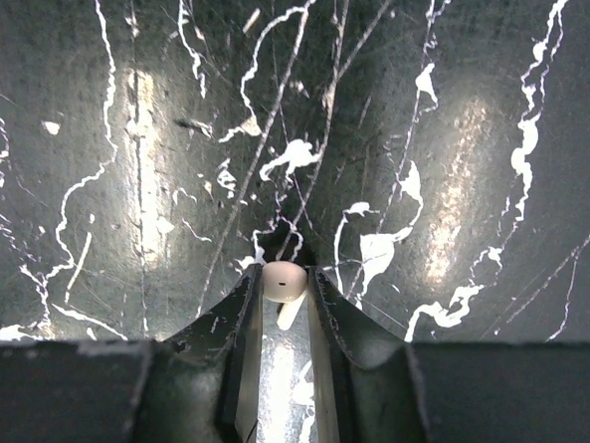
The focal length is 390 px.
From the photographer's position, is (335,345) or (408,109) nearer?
(335,345)

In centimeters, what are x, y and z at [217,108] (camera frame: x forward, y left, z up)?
(12.6, 2.5, 3.7)

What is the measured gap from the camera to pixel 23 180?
0.444ft

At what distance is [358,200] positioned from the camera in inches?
5.52

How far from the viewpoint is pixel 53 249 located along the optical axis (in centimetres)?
14.7

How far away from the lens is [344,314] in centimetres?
9.5

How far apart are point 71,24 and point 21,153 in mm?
48

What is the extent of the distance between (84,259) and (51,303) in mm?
28

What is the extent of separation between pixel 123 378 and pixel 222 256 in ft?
0.380

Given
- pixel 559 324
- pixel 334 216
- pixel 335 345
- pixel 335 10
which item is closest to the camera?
pixel 335 345

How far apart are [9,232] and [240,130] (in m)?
0.096

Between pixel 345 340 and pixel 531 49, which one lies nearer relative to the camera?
pixel 345 340

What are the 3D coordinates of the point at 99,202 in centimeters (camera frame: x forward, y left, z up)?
(13.9, 7.0, 0.7)

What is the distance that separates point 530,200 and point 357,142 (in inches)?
2.67

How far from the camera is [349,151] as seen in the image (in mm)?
133

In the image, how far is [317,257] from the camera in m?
0.150

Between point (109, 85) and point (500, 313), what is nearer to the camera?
point (109, 85)

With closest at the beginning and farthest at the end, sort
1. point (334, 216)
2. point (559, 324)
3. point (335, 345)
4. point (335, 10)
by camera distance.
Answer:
point (335, 345)
point (335, 10)
point (334, 216)
point (559, 324)

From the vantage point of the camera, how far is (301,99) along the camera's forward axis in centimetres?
12.6

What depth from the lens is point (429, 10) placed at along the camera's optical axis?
0.116 m

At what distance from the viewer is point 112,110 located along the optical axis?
0.126m

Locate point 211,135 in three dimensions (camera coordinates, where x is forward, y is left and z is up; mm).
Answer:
(130, 28, 29)

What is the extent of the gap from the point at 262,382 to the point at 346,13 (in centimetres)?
15.1
